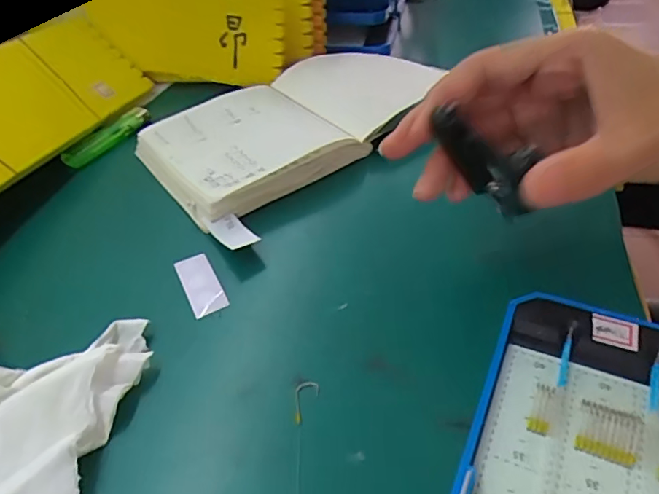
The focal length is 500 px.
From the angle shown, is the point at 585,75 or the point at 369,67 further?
the point at 369,67

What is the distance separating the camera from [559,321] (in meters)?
0.228

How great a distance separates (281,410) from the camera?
0.219 metres

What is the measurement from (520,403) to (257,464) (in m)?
0.111

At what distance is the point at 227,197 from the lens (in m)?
0.304

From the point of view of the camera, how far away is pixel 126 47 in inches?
17.80

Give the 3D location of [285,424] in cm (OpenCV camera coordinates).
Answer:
(-1.9, 7.6, 21.5)

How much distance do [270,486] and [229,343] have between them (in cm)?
7.5

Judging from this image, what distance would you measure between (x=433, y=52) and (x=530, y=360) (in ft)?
1.619

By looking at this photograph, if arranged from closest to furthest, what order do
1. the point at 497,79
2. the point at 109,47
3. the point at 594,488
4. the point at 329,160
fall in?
1. the point at 594,488
2. the point at 497,79
3. the point at 329,160
4. the point at 109,47

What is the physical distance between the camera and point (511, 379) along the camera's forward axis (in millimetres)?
215

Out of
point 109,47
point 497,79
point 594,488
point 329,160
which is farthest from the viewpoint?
point 109,47

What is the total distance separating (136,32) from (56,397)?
34.8cm

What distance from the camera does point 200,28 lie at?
0.435 metres

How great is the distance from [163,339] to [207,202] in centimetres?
8.8

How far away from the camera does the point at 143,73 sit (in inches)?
18.31

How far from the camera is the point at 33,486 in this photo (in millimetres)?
187

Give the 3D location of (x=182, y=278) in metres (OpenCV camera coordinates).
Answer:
(-0.082, 0.018, 0.279)

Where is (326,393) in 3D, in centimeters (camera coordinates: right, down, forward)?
(-0.1, 6.5, 22.4)

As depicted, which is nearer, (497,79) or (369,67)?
(497,79)

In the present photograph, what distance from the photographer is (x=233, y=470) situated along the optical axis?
0.671ft

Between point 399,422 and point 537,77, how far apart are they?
0.156m

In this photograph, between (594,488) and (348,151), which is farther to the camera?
(348,151)
